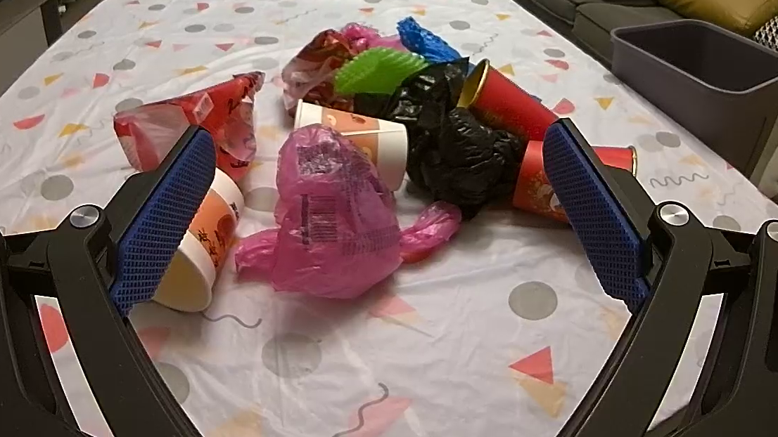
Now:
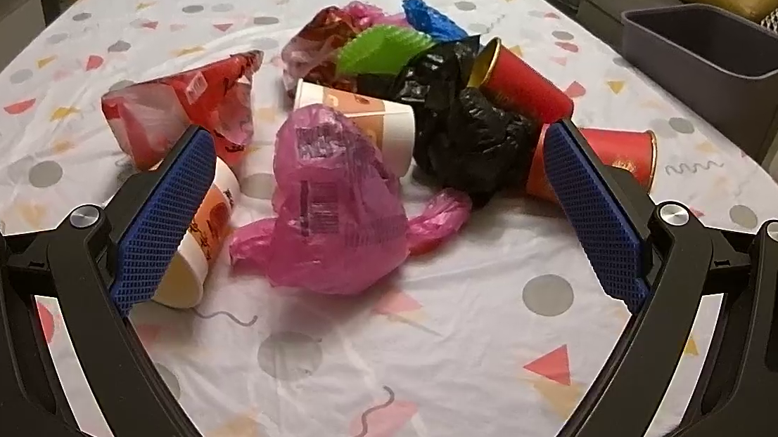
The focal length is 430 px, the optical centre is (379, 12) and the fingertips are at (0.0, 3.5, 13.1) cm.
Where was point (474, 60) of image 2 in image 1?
[463, 81]
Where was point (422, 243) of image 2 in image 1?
[414, 252]
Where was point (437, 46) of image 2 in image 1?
[429, 67]
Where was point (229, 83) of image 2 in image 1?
[234, 104]
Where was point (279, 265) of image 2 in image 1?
[282, 272]
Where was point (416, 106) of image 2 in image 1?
[409, 124]
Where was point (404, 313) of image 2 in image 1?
[399, 316]
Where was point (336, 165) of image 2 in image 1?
[334, 180]
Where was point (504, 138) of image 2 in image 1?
[491, 155]
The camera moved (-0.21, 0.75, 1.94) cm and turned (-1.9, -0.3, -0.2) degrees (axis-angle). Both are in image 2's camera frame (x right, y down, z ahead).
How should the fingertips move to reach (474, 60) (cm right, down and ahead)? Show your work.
Match in image 1: (463, 81)
Lens distortion: small
Corrected for the turn = (463, 81) rotated by (1.9, 0.3, 0.2) degrees = (465, 67)
Disparity in x = 465 - 474 = -9 px, too small to triangulate
Depth by eye ≈ 31.2 cm
Right of the camera ≈ 7.0 cm
Down from the camera ≈ 3.6 cm
Offset = (right, down, depth) - fingertips = (7.0, 3.6, 31.2) - (0.0, 3.5, 13.1) = (7.0, 0.1, 18.1) cm
Between the fingers? no
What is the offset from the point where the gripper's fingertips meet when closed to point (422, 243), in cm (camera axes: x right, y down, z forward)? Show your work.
Match in image 1: (414, 252)
Lens distortion: too large to triangulate
Depth by eye ≈ 22.8 cm
Right of the camera ≈ 2.5 cm
Down from the camera ≈ 13.7 cm
Offset = (right, down, depth) - fingertips = (2.5, 13.7, 22.8) - (0.0, 3.5, 13.1) = (2.5, 10.2, 9.7) cm
Between the fingers? no
